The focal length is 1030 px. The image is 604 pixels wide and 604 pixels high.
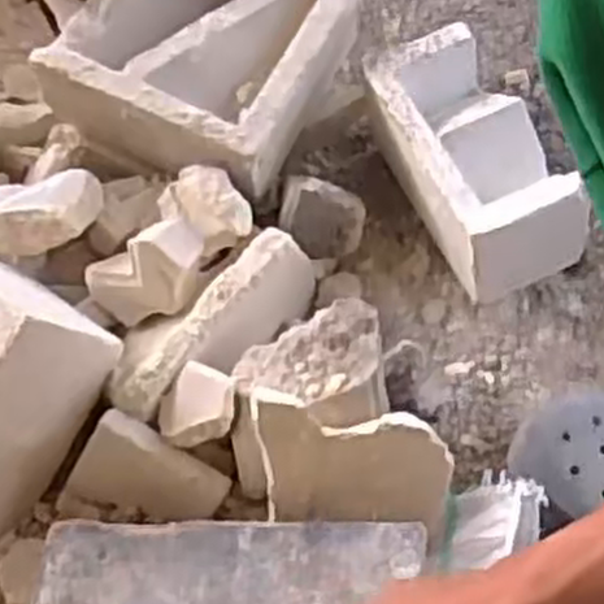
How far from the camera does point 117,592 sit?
660mm

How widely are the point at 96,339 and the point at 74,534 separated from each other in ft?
0.43

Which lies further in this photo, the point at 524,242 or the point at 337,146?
the point at 337,146

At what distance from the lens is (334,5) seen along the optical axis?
820 mm

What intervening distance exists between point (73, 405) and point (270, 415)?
160mm

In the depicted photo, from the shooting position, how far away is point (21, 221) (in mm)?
792

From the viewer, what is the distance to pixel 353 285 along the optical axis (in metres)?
0.83

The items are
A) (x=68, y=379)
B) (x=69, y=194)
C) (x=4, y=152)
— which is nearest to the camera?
(x=68, y=379)

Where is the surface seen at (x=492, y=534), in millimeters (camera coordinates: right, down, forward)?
(126, 153, 683)

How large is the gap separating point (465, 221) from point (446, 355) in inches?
4.60

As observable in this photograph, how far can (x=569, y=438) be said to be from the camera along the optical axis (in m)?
0.67

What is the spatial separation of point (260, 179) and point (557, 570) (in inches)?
18.32

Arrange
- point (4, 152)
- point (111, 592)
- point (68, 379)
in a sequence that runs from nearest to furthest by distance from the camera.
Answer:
1. point (111, 592)
2. point (68, 379)
3. point (4, 152)

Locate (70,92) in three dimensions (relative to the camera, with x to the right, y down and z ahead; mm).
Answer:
(-180, -164, 818)

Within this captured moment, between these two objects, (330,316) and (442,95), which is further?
(442,95)

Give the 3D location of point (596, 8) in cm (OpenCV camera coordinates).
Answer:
(11.8, -11.7, 39.9)

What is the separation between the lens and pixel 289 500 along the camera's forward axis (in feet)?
2.26

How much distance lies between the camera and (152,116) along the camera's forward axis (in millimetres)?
803

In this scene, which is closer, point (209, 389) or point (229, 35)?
point (209, 389)

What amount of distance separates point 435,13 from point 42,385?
52.8cm

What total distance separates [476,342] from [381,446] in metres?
0.17

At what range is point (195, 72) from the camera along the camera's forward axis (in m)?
0.82

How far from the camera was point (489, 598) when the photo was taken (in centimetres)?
44.4
